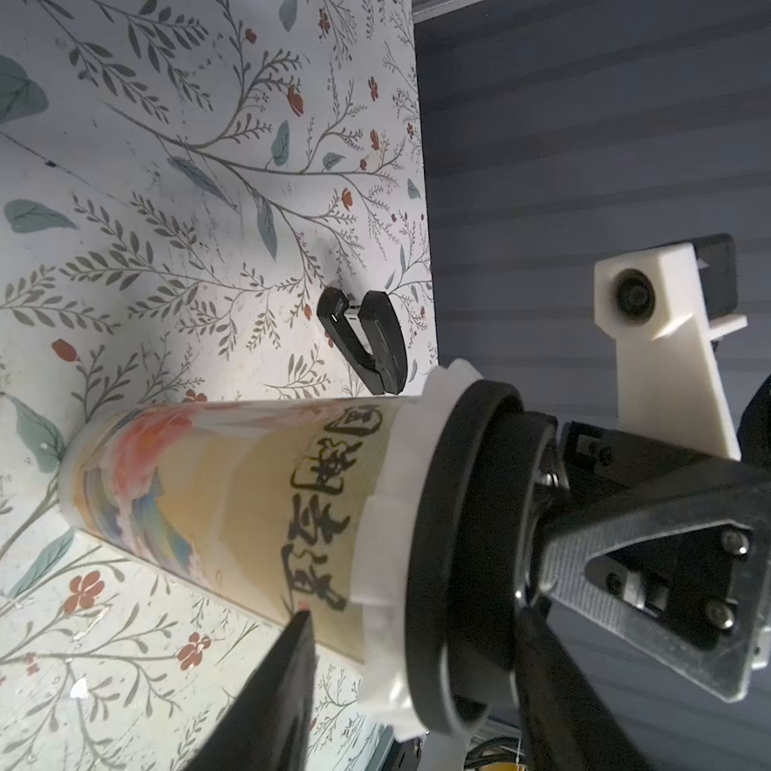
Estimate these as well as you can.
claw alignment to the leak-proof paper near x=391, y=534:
0.4 centimeters to the left, then 2.0 centimeters up
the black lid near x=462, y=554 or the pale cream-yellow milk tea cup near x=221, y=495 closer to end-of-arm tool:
The black lid
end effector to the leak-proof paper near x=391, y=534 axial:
0.7 centimeters
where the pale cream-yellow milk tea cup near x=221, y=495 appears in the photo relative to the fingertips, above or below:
Above
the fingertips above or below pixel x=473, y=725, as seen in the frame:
Above
